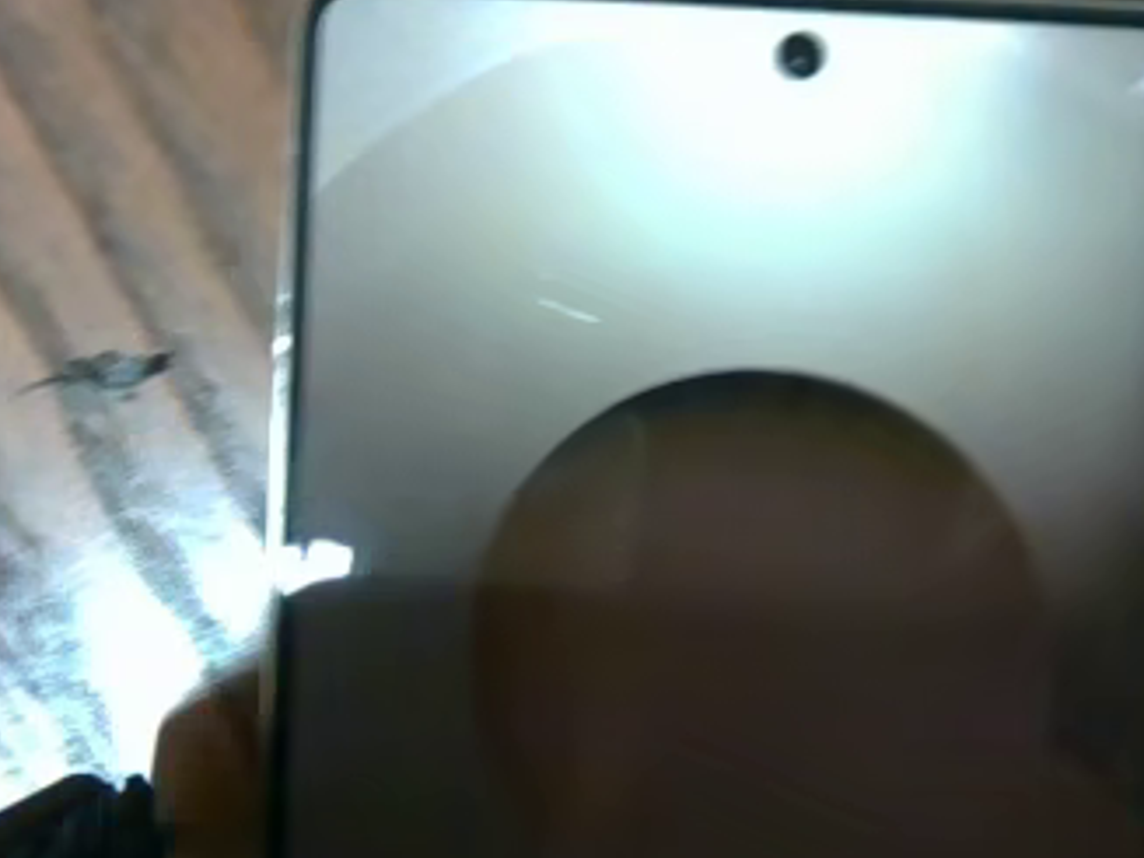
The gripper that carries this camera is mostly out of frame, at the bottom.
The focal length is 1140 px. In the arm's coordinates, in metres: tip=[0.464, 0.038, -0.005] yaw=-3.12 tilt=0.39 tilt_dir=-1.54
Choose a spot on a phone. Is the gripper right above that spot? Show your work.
Phone: at (806, 278)
Where the gripper would land: (677, 851)
Offset right in the image ≈ 0.010 m
Offset up in the image ≈ 0.048 m
Image right, in the arm's axes = (cos(yaw), sin(yaw)) = (cos(-3.12), sin(-3.12)) = (-1.000, -0.022)
Image up, in the arm's axes = (-sin(yaw), cos(yaw)) = (0.022, -1.000)
Move = offset right * image right + offset up * image up = 0.010 * (-1.000, -0.022) + 0.048 * (0.022, -1.000) = (-0.009, -0.048) m
Goal = tip + move = (0.464, 0.038) + (-0.009, -0.048) = (0.455, -0.010) m
Length of the move = sqrt((-0.009)^2 + (-0.048)^2) = 0.049 m
Lined up (within 0.02 m)? 0.049 >= 0.02, so no
